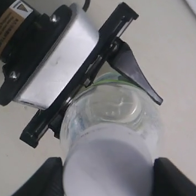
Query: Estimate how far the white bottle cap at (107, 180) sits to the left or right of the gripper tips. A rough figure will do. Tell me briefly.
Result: About 1 millimeter to the left.
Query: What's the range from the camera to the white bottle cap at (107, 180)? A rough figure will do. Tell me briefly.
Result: Roughly 101 millimeters from the viewpoint.
